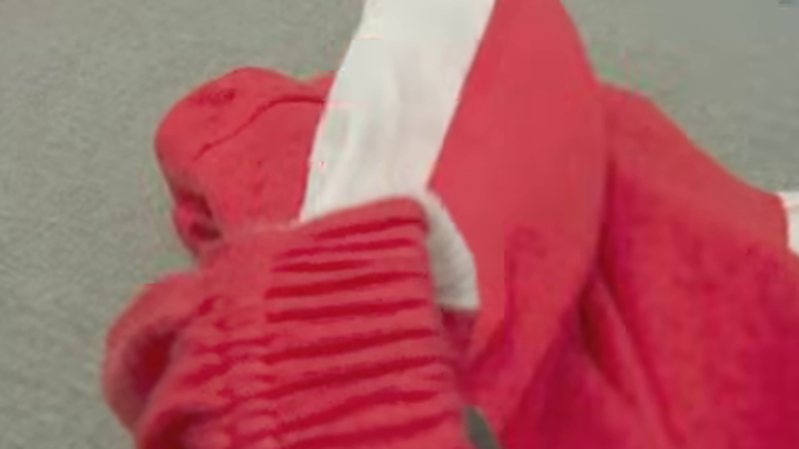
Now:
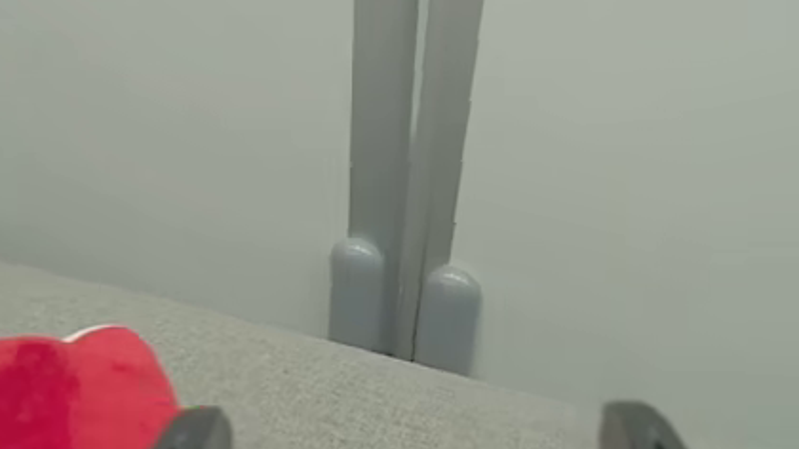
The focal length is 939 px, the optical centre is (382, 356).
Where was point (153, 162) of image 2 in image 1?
out of view
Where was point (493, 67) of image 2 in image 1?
out of view
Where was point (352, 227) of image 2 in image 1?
out of view
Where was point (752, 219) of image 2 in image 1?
out of view
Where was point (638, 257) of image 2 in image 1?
out of view
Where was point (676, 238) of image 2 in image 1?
out of view
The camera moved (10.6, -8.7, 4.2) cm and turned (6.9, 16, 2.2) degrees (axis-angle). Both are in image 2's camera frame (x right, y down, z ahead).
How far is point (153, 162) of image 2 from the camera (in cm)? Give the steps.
In image 1: out of view, so can't triangulate
Estimated depth: about 66.4 cm
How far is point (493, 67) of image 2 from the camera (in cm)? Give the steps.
In image 1: out of view, so can't triangulate
Estimated depth: about 53.8 cm
